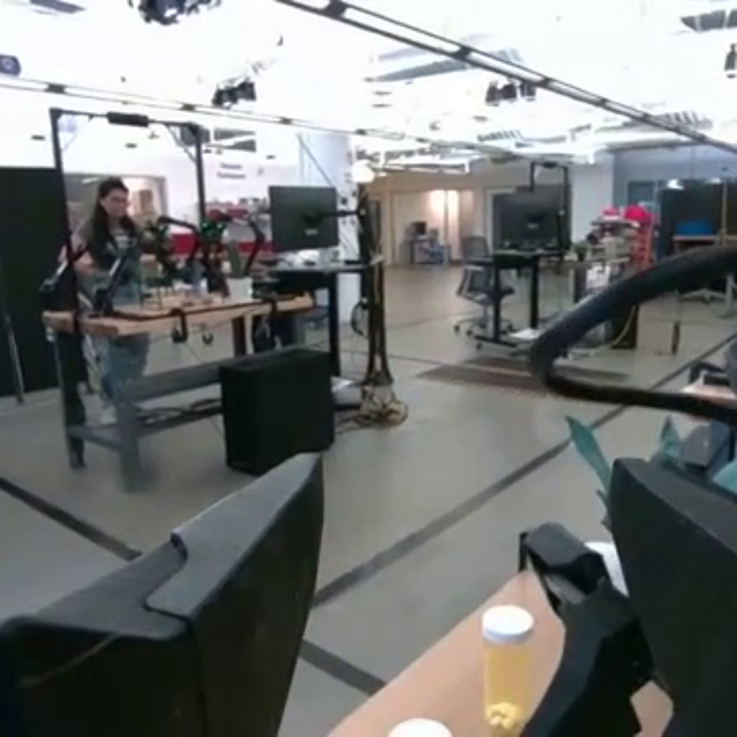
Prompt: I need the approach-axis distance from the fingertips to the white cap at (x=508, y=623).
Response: About 18.5 cm.

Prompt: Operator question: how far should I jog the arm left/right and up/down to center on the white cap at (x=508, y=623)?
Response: Right: 3.6 cm / down: 18.6 cm.

